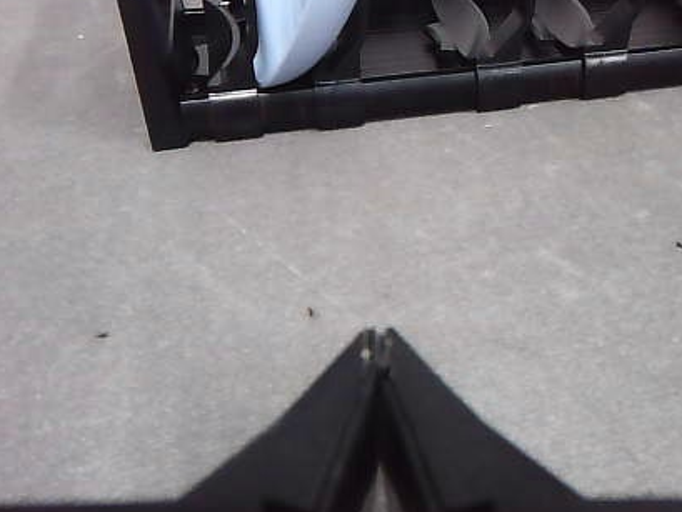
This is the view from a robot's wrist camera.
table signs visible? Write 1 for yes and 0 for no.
0
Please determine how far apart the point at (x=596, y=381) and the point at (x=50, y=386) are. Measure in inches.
7.0 inches
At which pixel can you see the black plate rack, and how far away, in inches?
(x=499, y=50), 14.6 inches
